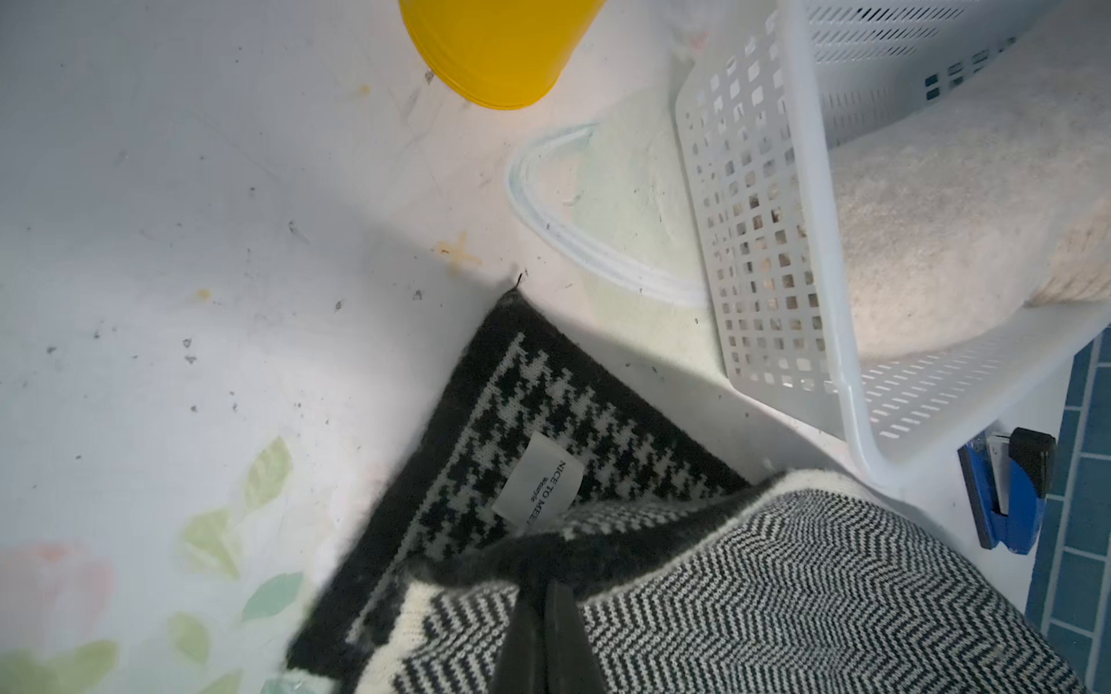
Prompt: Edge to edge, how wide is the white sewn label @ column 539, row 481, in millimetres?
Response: 42

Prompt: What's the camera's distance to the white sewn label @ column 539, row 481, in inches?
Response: 9.0

